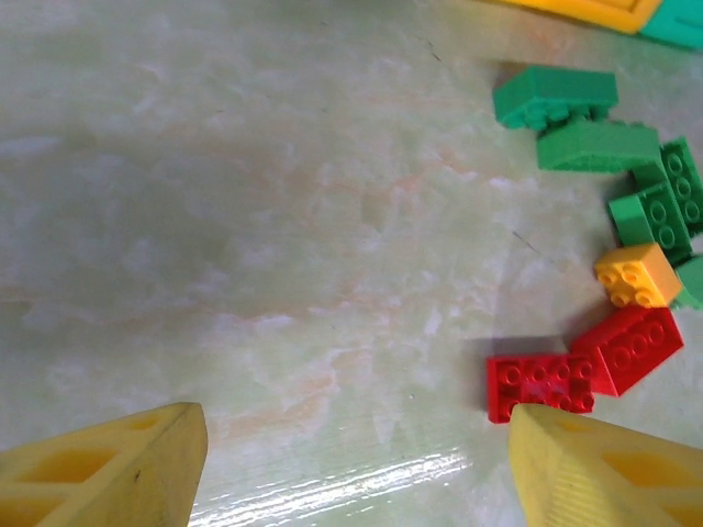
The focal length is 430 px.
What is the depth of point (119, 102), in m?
0.185
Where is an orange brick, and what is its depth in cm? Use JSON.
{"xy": [635, 275], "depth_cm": 24.2}
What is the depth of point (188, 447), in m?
0.086
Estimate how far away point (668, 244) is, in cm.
26.6
